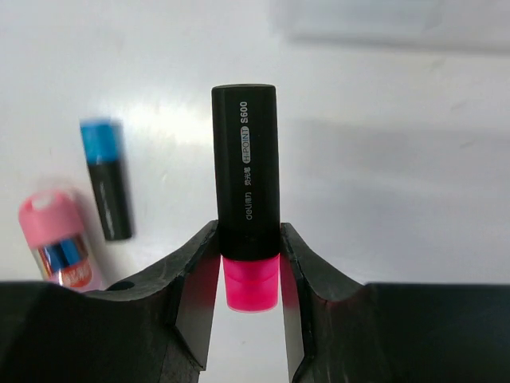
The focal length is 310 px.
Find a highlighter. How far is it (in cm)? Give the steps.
Location: (245, 129)
Edge pixels: (216, 199), (278, 196)
Apparent size = sqrt((278 - 216)**2 + (199 - 196)**2) = 62 px
True size ~ 2.6 cm
Depth = focal length * true size / apparent size = 310 * 2.6 / 62 = 13.0 cm
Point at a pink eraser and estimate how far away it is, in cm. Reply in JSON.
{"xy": [49, 215], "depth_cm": 25.0}
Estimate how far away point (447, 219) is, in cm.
25.1
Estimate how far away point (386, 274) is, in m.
0.262
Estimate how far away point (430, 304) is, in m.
0.033
